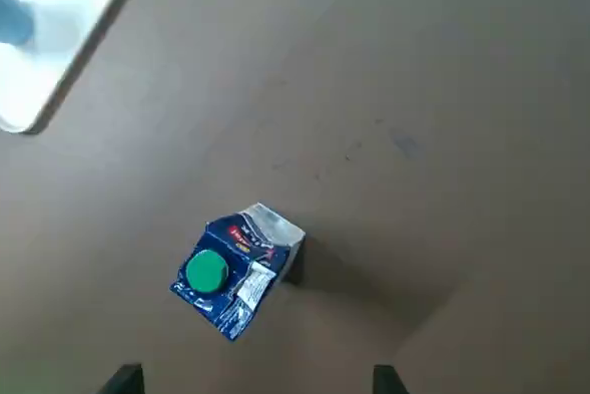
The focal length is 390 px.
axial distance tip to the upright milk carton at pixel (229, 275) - 158 millimeters.
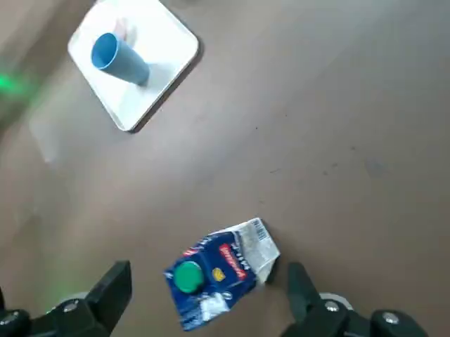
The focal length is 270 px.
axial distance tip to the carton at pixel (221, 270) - 138 millimeters.
